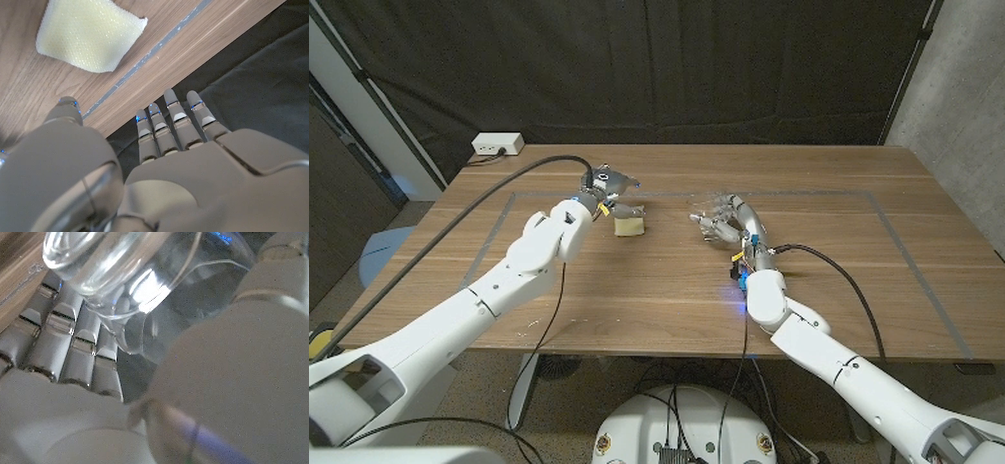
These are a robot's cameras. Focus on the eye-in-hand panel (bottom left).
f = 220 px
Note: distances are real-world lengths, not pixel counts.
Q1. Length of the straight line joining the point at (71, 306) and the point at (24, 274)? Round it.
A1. 0.14 m.

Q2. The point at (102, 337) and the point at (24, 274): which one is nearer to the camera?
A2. The point at (102, 337).

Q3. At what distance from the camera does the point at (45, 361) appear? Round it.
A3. 0.09 m.

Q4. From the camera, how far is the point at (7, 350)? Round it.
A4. 0.08 m.

